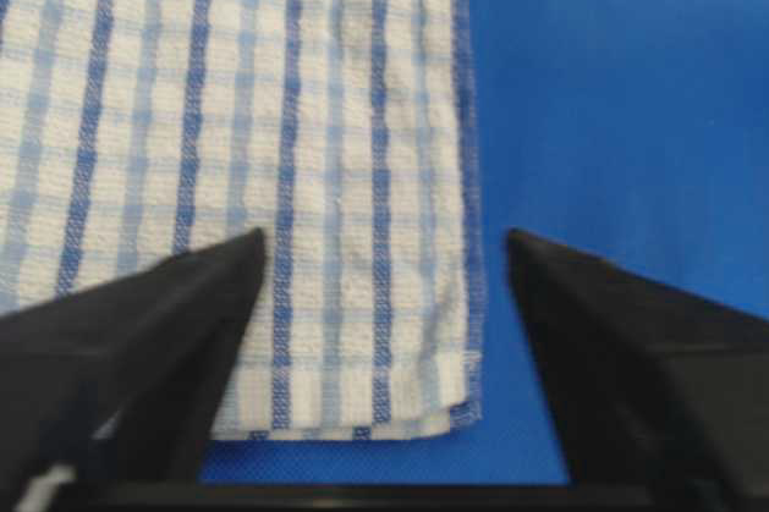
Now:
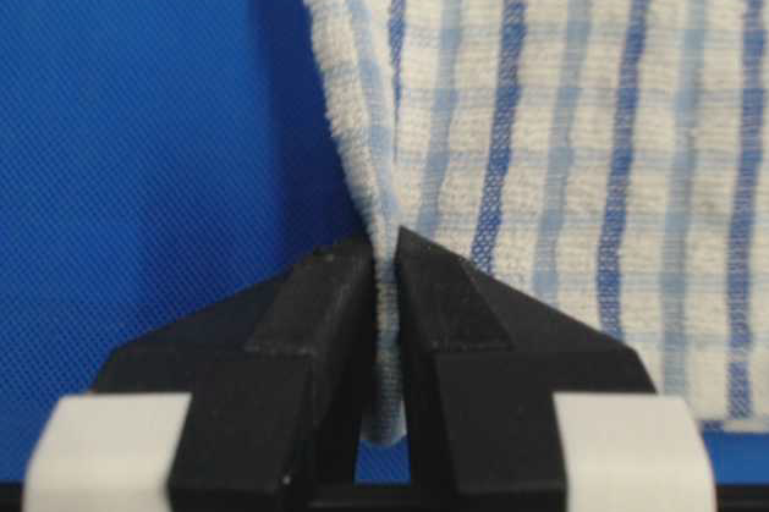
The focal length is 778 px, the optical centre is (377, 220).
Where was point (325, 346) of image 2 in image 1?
on the gripper
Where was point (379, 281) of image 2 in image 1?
moved
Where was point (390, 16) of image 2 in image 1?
[85, 99]
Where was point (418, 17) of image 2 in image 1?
[111, 102]
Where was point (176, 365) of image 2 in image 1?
on the gripper
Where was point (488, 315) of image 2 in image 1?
on the gripper
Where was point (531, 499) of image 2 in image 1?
on the gripper
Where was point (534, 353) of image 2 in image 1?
on the gripper
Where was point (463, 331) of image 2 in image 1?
on the gripper
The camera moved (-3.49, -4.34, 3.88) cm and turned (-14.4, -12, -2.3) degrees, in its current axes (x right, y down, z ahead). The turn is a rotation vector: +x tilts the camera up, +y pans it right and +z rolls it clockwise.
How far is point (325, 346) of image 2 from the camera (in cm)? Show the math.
Match in image 1: it moves with the camera, so can't triangulate
Estimated depth ≈ 9.4 cm
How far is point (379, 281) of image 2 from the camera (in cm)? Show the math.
Match in image 1: it moved, so can't triangulate
Estimated depth ≈ 13.9 cm
